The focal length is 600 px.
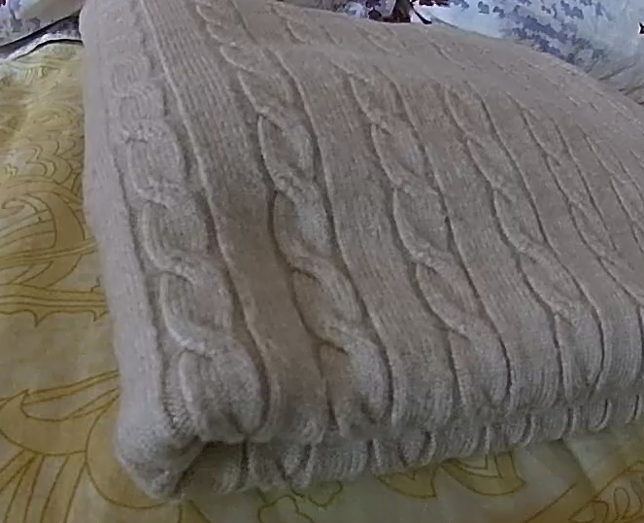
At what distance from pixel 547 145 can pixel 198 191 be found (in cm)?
10.5

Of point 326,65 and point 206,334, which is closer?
point 206,334

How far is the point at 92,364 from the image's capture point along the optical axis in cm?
13.6

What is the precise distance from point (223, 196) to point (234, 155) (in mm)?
12

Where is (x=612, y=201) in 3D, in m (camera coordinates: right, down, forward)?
(0.084, -0.021, 0.158)

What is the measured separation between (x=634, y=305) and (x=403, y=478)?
2.75 inches

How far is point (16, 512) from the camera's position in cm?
10.1

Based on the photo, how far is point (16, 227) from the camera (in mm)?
172

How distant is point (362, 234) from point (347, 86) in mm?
50

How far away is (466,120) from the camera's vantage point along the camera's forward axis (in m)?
0.160

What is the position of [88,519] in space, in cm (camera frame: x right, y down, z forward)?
(-4.6, 5.1, 10.4)

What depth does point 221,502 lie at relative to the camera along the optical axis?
0.115 metres

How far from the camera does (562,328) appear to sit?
0.122 meters

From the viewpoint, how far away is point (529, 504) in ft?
0.425

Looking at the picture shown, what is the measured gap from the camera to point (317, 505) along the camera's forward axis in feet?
0.389

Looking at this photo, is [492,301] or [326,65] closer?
[492,301]

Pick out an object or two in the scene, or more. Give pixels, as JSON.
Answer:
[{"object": "beige cable-knit sweater", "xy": [416, 235]}]

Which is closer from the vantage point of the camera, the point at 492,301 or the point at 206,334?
the point at 206,334
